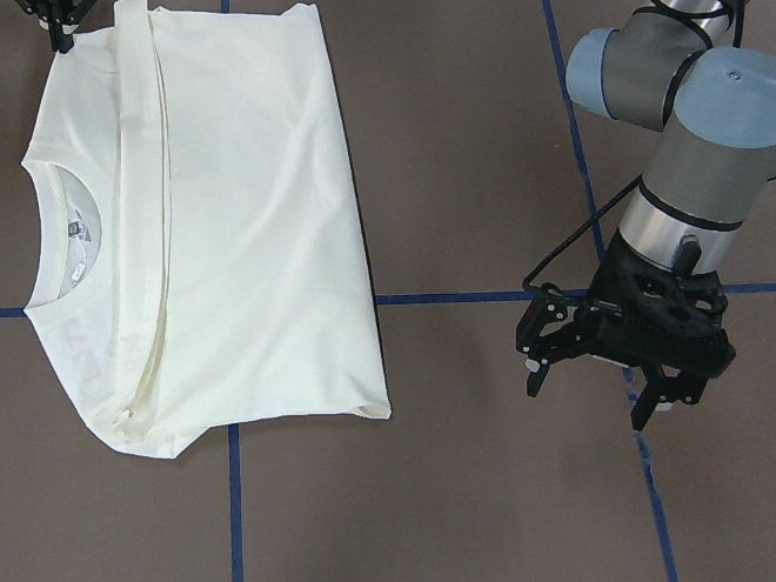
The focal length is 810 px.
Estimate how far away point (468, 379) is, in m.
0.81
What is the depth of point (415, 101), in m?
0.94
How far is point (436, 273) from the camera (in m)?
0.86
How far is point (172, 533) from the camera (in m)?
0.74
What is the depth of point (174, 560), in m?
0.73
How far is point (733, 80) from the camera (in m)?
0.53
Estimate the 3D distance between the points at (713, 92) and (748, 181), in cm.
6.5
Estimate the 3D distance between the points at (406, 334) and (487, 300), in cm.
9.5
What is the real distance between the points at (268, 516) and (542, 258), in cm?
39.3
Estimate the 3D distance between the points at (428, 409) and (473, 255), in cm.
17.5
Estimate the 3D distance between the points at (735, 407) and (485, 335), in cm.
25.5
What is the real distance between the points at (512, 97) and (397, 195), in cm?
19.8
